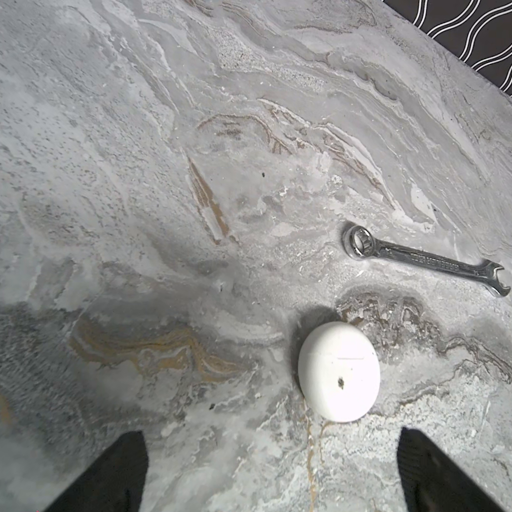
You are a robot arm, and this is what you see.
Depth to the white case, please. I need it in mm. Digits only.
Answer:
169
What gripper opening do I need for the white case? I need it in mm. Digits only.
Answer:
48
